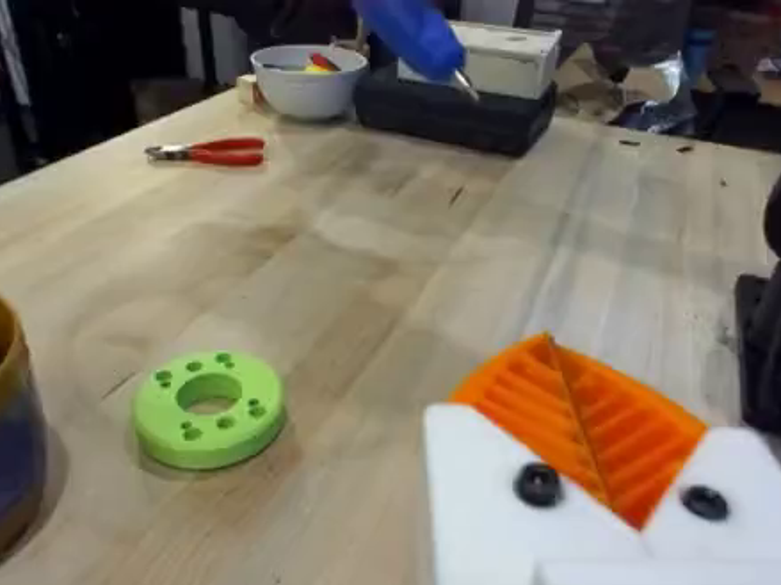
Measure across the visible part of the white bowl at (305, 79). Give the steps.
Actual span ≈ 12.5 cm
Edges: (257, 82), (354, 82)
Apparent span = 354 − 257 = 97 px
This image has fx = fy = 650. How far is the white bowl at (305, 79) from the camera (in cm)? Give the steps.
Depth = focal length × actual span / apparent span = 650 × 12.5 / 97 = 83.8 cm
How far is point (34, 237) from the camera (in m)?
0.574
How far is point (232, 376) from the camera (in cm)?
40.2
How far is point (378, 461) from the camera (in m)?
0.377
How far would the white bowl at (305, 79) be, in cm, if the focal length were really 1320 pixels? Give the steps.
Depth = focal length × actual span / apparent span = 1320 × 12.5 / 97 = 170.1 cm
